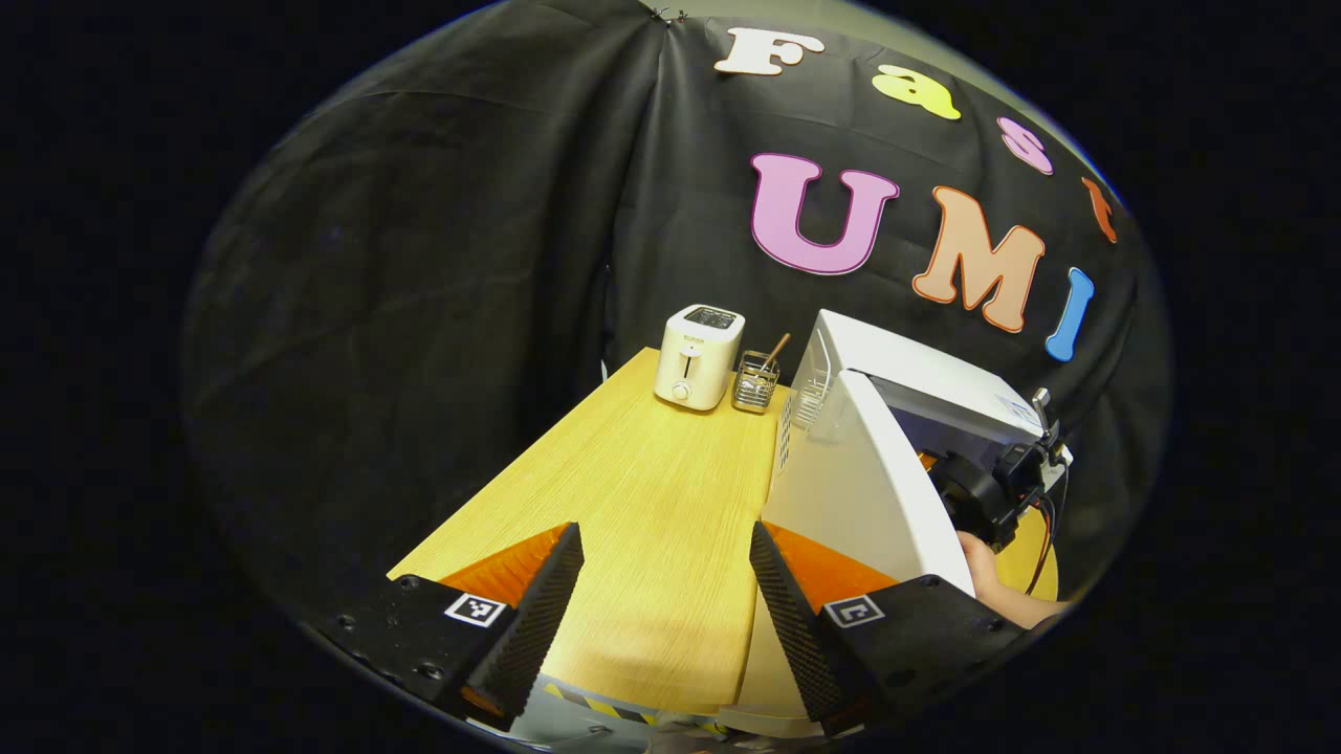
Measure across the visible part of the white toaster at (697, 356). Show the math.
True span ≈ 12.4 cm
Edges: (661, 348), (733, 365)
Span in the image = √((733 − 661)² + (365 − 348)²) = 74 px
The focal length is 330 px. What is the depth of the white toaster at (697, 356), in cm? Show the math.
Depth = focal length × true span / span in the image = 330 × 12.4 / 74 = 55.3 cm
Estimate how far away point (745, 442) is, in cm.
52.8
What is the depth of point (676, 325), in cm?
53.8
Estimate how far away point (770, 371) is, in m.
0.631
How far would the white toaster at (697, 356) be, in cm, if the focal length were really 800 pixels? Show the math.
Depth = focal length × true span / span in the image = 800 × 12.4 / 74 = 134.1 cm
